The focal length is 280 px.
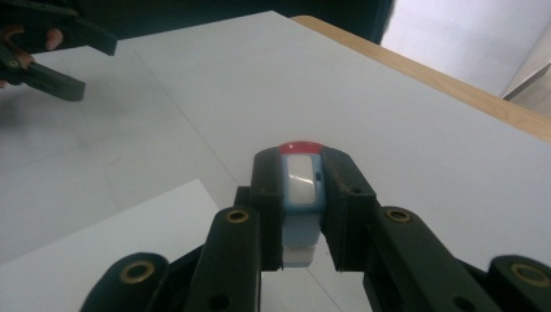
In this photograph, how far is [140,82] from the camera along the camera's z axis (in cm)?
36.4

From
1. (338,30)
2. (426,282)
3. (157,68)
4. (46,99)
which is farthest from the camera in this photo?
(338,30)

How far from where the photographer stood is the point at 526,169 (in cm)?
26.6

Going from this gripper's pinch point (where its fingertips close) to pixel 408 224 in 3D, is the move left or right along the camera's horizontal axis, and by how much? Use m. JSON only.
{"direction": "right", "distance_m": 0.023}

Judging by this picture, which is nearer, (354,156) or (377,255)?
(377,255)

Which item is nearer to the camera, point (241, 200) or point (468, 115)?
point (241, 200)

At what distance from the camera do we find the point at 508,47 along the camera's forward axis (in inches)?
49.25

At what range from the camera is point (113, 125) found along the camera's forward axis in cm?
29.8

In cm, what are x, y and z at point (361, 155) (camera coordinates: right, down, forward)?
(8.5, 0.0, 27.5)

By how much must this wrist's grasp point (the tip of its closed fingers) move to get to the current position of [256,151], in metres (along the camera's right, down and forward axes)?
(-0.027, -0.011, 0.163)

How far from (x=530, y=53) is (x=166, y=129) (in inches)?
62.81

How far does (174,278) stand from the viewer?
6.1 cm

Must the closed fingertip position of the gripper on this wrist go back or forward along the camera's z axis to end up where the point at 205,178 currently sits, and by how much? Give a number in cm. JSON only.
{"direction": "forward", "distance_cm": 13.6}

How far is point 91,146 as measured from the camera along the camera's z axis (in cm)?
27.4

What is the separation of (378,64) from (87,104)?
392 millimetres

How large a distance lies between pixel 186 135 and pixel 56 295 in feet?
0.537

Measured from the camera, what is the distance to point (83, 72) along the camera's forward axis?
37.9 cm

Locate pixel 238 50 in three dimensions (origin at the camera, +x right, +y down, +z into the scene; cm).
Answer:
(-5.7, -16.5, 44.1)

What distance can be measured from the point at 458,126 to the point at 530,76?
5.667 feet

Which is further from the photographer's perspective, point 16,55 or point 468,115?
point 468,115

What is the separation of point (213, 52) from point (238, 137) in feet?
0.680

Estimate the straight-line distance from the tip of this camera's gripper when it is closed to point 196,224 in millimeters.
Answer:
131

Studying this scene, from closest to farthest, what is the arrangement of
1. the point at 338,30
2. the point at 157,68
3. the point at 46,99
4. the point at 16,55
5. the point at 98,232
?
the point at 98,232 < the point at 16,55 < the point at 46,99 < the point at 157,68 < the point at 338,30

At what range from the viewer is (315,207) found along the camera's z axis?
0.087 m

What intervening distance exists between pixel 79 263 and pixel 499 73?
5.589 ft

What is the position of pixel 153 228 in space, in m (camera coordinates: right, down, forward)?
(-0.091, 0.054, 0.211)

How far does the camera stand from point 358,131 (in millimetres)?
301
